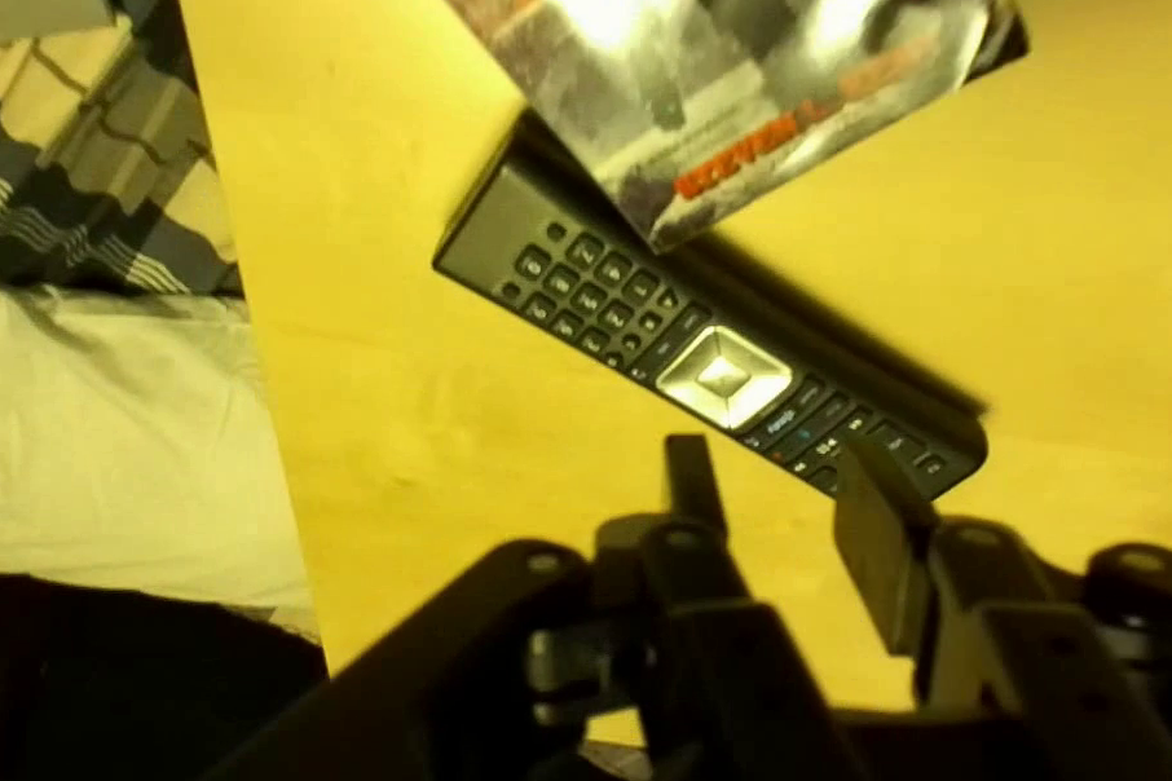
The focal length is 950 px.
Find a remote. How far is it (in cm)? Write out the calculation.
Location: (655, 313)
Endpoints: (467, 200), (958, 481)
Apparent span = √((958 - 467)² + (481 - 200)²) = 566 px
Real span ≈ 18.7 cm
Distance from the camera = focal length × real span / apparent span = 950 × 18.7 / 566 = 31.4 cm
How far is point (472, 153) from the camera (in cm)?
28.6
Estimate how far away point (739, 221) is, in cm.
29.3
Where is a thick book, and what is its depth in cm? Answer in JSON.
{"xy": [712, 54], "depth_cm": 22.7}
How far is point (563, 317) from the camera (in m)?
0.289
